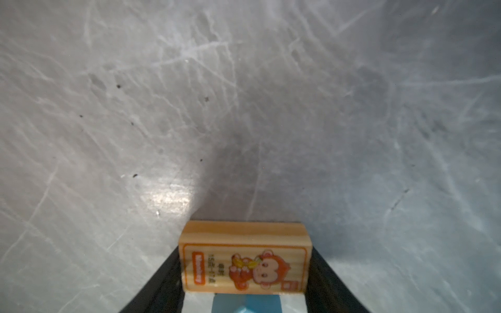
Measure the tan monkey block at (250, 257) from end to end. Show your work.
Physical size ≈ 5.8 cm
Edges: (179, 256), (309, 259)
Apparent size = √((309 - 179)² + (259 - 256)²) = 130 px
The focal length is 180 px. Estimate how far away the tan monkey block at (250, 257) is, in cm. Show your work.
Depth = focal length × physical size / apparent size = 180 × 5.8 / 130 = 8.0 cm
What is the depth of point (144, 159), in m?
0.084
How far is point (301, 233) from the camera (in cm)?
8.4
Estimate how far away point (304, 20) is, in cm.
6.8
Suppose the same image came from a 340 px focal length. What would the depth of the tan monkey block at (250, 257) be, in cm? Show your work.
Depth = focal length × physical size / apparent size = 340 × 5.8 / 130 = 15.2 cm
